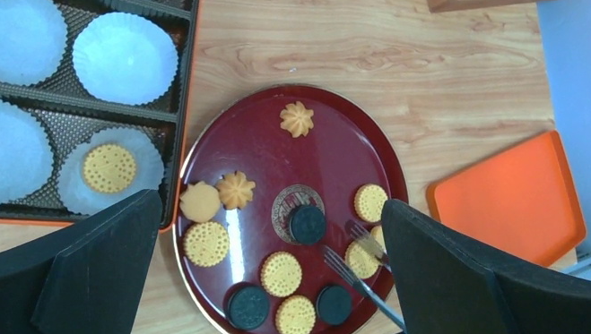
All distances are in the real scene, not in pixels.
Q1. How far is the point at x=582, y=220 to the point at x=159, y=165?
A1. 0.730 m

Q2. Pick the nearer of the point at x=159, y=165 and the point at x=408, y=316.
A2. the point at x=408, y=316

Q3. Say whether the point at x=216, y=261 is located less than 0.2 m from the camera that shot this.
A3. no

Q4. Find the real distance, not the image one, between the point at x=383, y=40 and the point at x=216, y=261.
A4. 0.371 m

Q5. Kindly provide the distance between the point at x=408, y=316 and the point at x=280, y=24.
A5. 0.412 m

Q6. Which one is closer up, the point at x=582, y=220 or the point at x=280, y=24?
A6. the point at x=280, y=24

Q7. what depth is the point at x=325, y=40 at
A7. 0.497 m

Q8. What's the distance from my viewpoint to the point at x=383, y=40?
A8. 0.543 m

